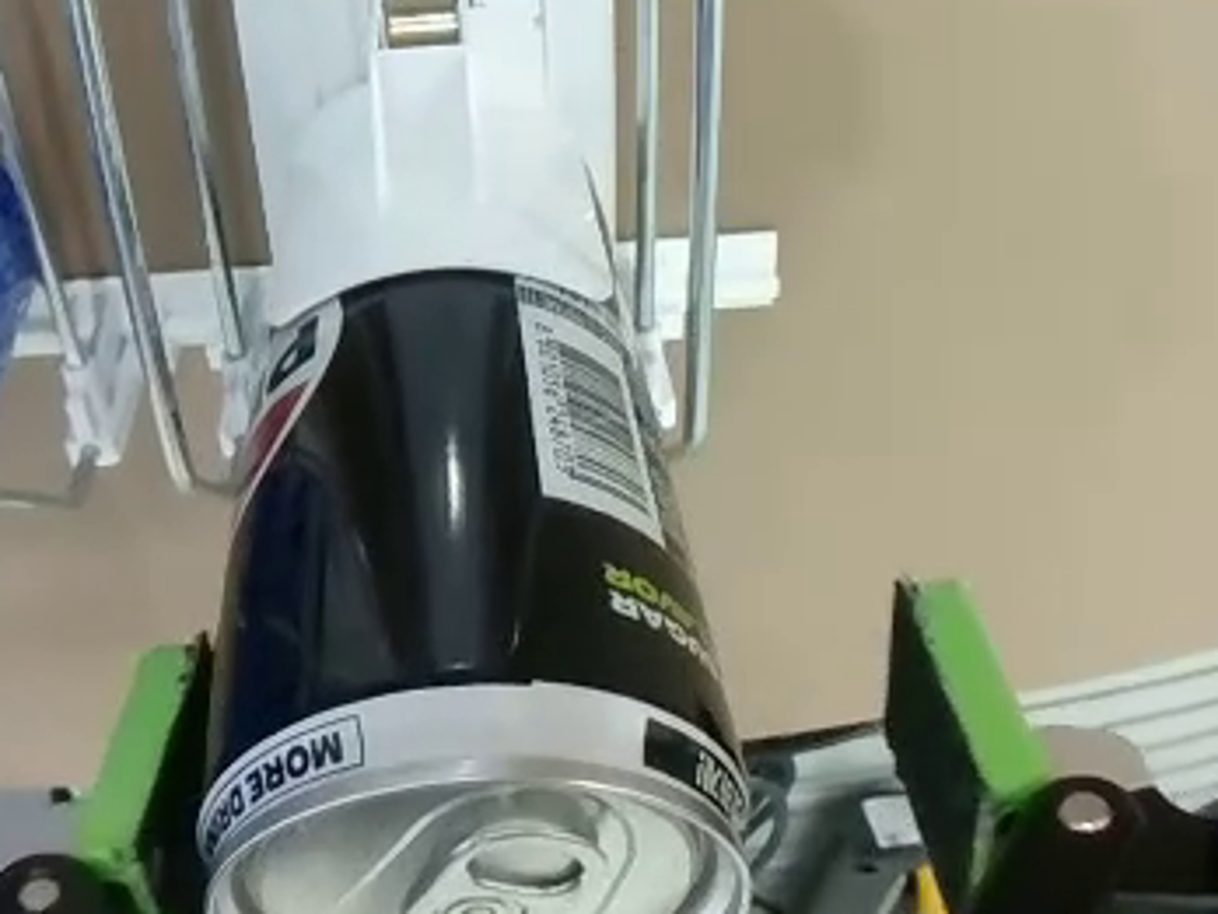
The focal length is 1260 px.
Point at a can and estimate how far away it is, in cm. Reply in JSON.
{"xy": [474, 810], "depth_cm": 10.2}
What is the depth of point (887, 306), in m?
0.26
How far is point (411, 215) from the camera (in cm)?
16.6
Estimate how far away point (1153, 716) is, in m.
0.58
